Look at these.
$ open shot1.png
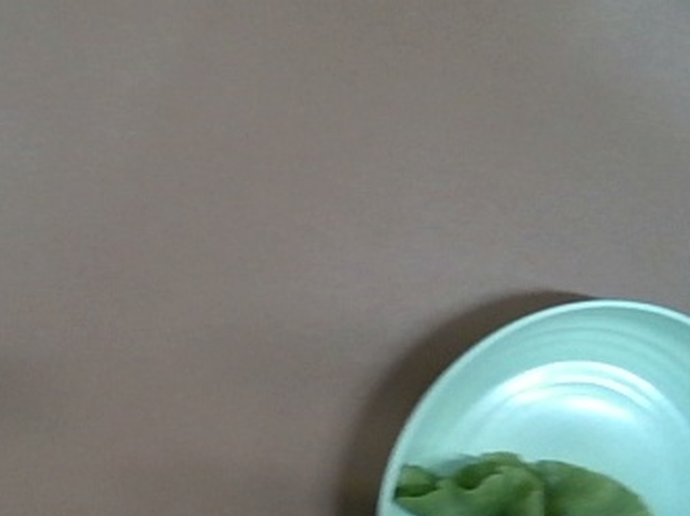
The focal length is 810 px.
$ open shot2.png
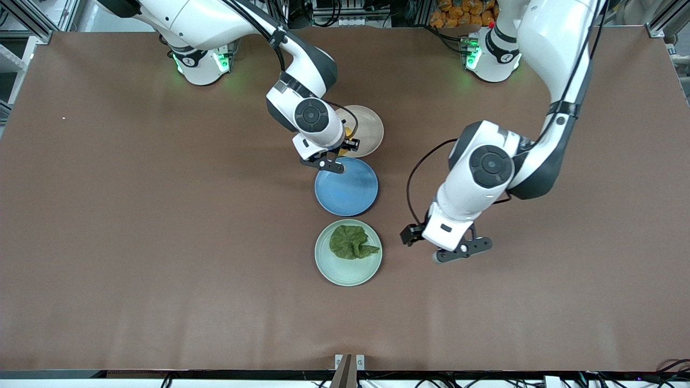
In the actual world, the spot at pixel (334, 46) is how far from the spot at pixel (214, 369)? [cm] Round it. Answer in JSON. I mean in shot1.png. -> {"answer_cm": 15}
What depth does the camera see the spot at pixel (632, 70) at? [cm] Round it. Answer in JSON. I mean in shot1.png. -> {"answer_cm": 39}
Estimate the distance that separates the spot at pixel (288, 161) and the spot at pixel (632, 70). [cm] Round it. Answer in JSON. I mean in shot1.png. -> {"answer_cm": 16}
